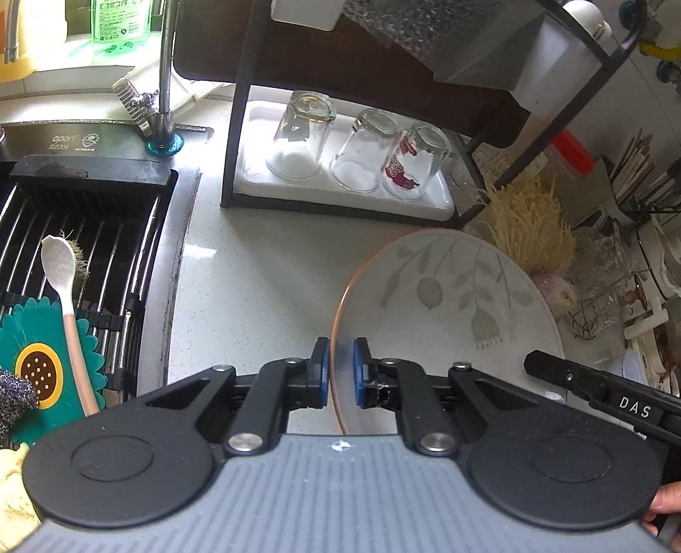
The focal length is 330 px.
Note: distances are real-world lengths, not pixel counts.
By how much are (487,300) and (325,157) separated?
9.89 inches

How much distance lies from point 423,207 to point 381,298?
21.6 cm

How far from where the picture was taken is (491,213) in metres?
0.303

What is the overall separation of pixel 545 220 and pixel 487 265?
152mm

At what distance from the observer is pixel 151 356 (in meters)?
0.223

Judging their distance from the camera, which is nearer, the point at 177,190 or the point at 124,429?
the point at 124,429

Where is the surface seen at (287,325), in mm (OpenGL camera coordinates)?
(-46, -42, -278)

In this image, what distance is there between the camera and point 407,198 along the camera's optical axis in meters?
0.376

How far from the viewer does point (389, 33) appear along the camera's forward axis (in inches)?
7.14

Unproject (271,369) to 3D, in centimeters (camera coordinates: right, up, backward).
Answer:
(-2.1, -2.9, -9.8)

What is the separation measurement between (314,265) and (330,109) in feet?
0.519

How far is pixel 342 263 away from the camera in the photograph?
1.068 ft

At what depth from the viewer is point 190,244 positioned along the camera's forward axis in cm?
27.7

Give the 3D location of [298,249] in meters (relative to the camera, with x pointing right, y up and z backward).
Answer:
(-0.041, 0.026, -0.314)

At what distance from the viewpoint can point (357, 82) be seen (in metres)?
0.286

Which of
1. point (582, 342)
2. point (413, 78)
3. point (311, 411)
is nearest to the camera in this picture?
point (311, 411)

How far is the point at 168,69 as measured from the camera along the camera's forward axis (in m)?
0.232

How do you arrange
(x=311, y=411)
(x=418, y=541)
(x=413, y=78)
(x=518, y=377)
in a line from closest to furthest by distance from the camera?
1. (x=418, y=541)
2. (x=518, y=377)
3. (x=311, y=411)
4. (x=413, y=78)

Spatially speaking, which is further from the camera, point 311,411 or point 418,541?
point 311,411

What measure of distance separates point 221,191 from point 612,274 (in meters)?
0.527

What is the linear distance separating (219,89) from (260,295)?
11.03 inches

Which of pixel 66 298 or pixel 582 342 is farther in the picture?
pixel 582 342

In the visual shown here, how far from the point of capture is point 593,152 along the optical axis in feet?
1.474
